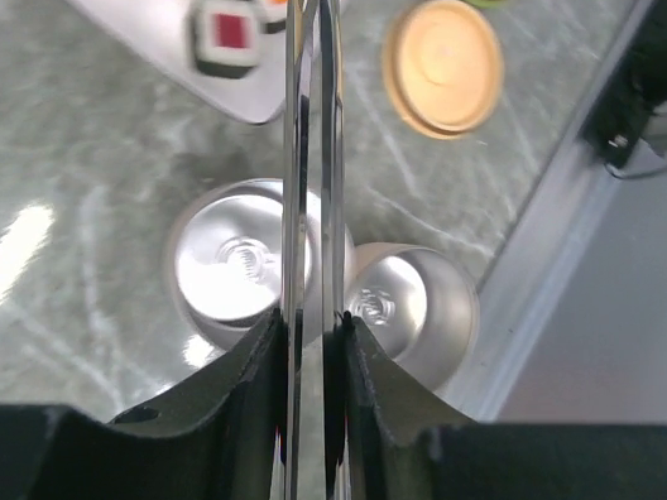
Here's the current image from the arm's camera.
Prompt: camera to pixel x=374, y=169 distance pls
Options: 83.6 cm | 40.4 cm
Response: 40.4 cm

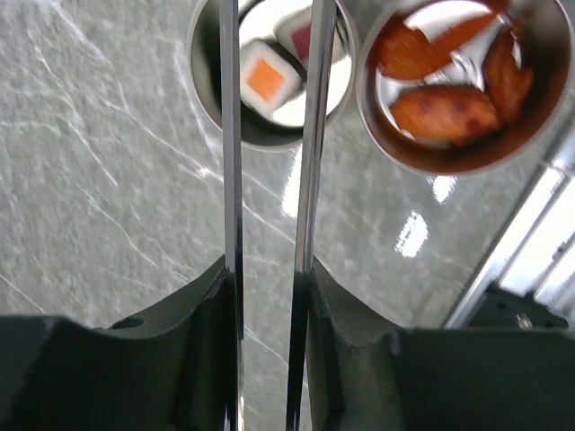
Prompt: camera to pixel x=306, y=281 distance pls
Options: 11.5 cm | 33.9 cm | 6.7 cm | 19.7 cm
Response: 11.5 cm

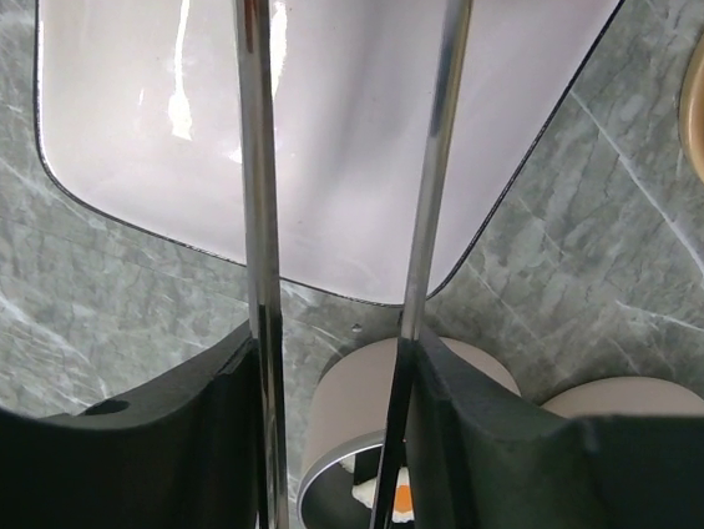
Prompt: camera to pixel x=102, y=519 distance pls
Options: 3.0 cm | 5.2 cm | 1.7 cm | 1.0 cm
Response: 5.2 cm

